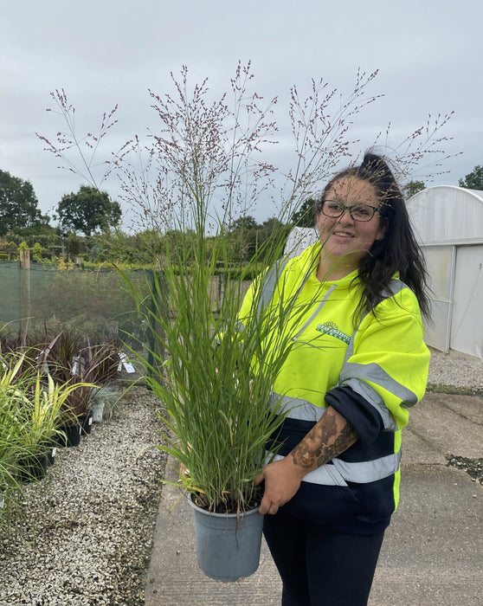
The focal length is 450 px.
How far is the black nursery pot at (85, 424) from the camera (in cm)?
370.9
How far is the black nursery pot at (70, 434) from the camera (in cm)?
344.3
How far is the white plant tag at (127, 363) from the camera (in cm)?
433.6
